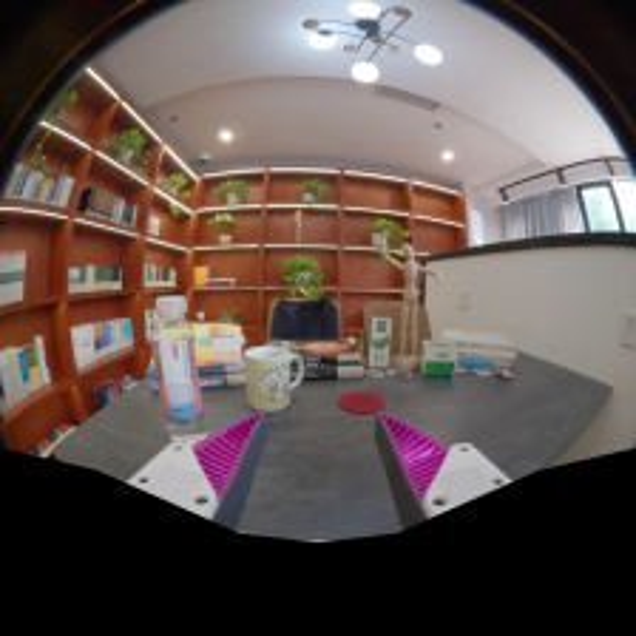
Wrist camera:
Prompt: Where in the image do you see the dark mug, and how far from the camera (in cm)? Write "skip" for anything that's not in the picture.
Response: skip

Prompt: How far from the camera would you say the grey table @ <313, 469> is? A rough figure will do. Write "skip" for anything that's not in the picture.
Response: 24 cm

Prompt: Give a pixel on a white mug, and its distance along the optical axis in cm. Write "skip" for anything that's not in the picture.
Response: <273, 376>, 38 cm

